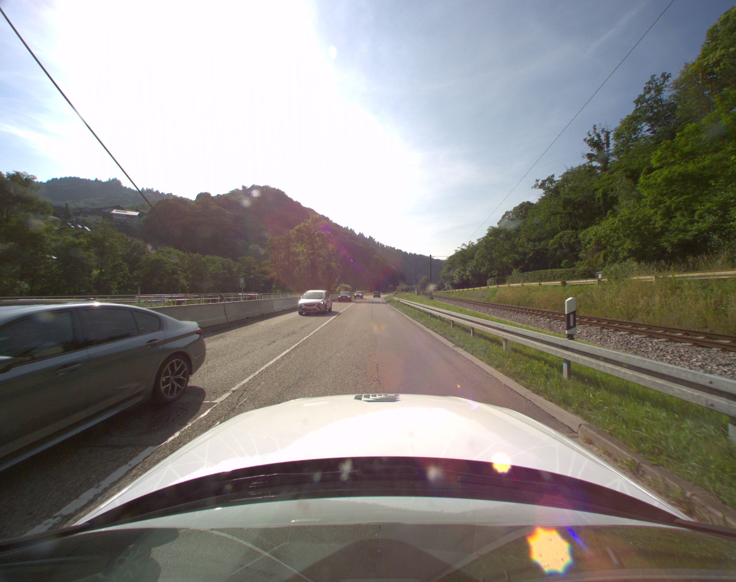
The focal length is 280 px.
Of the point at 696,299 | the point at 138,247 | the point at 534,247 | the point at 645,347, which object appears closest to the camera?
the point at 645,347

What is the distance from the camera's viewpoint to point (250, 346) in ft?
26.1

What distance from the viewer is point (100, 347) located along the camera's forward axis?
2783 millimetres

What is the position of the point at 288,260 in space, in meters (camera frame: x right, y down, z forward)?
(-17.10, -5.72, 55.50)

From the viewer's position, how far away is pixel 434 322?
11.5 meters

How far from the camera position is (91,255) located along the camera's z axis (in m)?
48.8

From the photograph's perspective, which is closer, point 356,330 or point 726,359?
point 726,359

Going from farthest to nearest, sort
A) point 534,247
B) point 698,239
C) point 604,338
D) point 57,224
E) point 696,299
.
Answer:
point 57,224, point 534,247, point 698,239, point 696,299, point 604,338

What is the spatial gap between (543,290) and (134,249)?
96.2 metres

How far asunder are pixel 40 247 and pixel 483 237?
229 feet

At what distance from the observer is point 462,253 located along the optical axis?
7151 cm

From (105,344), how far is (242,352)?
4.62 m

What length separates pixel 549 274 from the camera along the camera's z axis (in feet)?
96.9

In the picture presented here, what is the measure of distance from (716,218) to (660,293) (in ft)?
19.5

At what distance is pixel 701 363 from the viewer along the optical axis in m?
5.68

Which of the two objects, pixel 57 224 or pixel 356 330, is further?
pixel 57 224

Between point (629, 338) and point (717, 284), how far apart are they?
5.61m

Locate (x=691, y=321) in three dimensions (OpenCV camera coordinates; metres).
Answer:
(11.48, 1.14, 9.93)

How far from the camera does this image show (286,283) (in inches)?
2013

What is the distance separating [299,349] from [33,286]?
206 ft

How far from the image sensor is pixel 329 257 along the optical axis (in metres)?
69.2

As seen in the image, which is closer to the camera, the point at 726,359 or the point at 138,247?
the point at 726,359

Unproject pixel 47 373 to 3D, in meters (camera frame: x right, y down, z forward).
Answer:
(-2.87, 0.73, 2.43)
